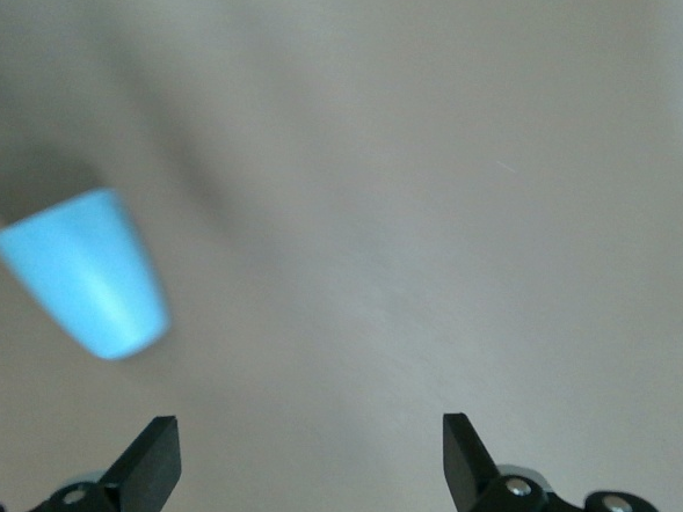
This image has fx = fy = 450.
Does the cup lie farther from the camera than point (564, 26)? (Use n/a if it's out of view.)
=> No
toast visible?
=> No
